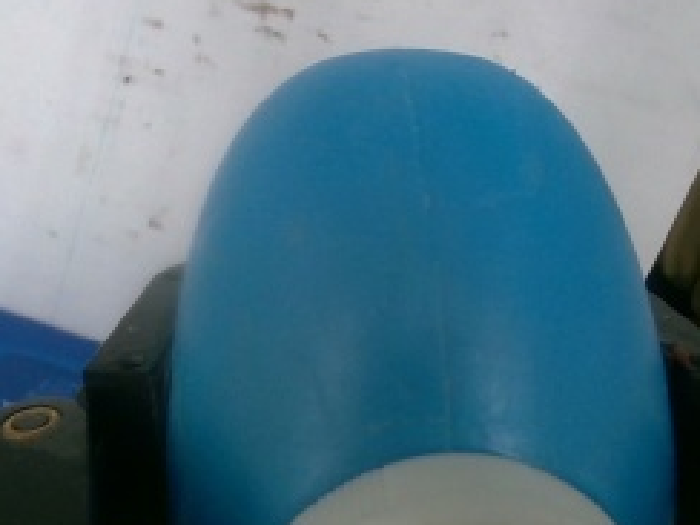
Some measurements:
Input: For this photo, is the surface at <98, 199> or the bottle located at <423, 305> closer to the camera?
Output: the bottle located at <423, 305>
